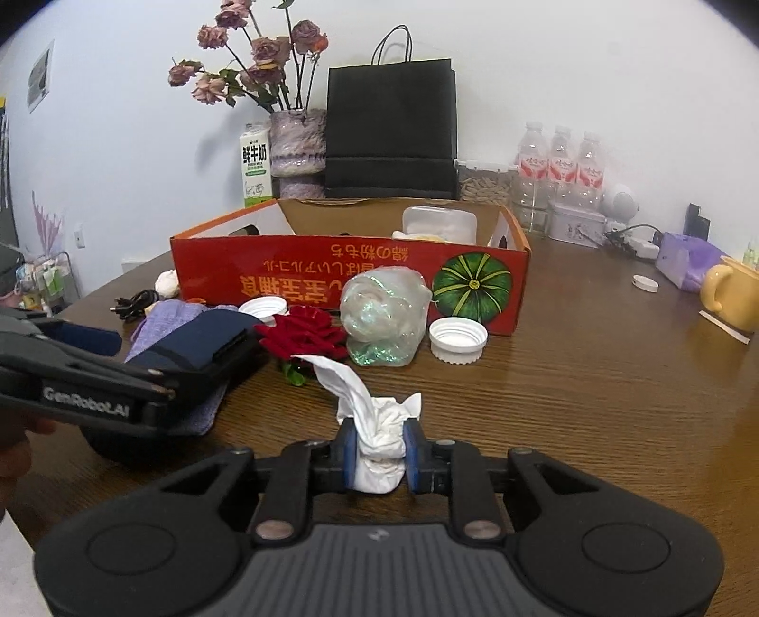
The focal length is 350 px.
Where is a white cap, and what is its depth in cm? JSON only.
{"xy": [457, 339], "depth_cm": 23.7}
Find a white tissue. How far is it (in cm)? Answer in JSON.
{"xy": [380, 465], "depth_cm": 12.9}
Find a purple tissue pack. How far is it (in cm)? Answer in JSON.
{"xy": [676, 266], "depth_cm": 40.0}
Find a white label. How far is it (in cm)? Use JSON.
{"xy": [531, 165], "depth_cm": 58.0}
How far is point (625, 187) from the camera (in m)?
0.54
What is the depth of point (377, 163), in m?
0.62
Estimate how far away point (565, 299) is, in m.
0.34
